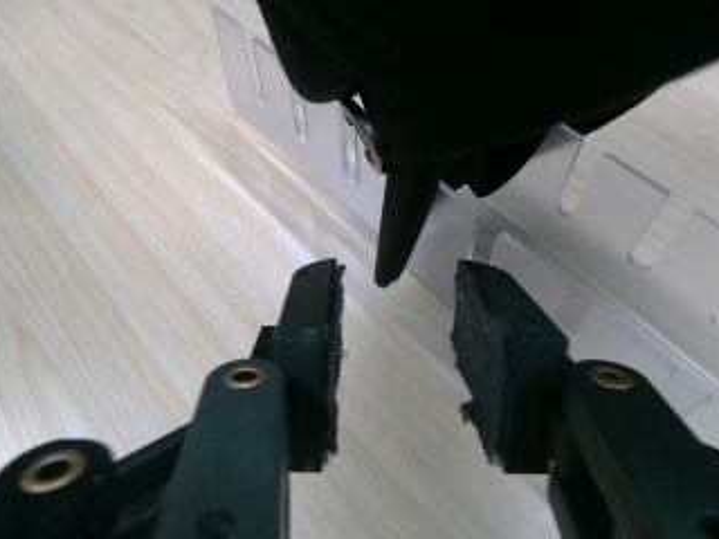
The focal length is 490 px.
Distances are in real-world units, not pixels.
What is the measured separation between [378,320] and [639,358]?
10.7 cm

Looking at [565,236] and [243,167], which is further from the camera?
[243,167]

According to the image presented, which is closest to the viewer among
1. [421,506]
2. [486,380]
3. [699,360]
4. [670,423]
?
[670,423]

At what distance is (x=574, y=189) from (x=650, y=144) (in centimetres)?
13.1

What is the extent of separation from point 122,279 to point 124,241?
2.4cm

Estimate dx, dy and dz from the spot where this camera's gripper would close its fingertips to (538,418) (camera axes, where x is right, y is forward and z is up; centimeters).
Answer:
(2.1, -3.4, -1.6)

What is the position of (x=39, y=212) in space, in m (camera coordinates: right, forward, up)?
(-0.169, 0.253, 0.030)

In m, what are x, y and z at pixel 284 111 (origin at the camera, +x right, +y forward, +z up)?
(-0.039, 0.249, 0.081)

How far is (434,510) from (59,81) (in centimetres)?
33.6

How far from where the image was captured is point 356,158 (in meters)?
0.221

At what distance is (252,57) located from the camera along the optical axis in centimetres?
24.1

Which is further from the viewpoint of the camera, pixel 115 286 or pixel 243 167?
pixel 243 167

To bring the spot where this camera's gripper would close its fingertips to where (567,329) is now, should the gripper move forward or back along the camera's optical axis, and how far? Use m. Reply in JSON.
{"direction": "forward", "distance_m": 0.059}

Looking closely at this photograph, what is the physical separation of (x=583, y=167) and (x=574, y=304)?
76 mm

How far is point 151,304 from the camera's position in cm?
22.5

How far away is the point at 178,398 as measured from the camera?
201 mm

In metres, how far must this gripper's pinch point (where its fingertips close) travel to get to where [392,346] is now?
0.108

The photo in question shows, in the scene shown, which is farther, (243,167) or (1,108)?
(1,108)

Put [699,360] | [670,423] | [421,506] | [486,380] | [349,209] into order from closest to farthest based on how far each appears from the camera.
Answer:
[670,423] → [486,380] → [421,506] → [699,360] → [349,209]

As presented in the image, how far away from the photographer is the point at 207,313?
0.224 metres

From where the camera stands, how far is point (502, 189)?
0.813ft

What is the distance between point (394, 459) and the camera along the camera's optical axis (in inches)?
7.51

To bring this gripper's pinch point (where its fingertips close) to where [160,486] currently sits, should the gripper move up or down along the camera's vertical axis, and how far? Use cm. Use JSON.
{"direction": "down", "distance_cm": 2.2}

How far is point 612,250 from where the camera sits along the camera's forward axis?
0.216m

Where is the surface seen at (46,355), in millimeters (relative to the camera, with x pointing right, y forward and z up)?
(-137, 209, -38)

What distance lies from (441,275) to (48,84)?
0.931 feet

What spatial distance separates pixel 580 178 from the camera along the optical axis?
8.32 inches
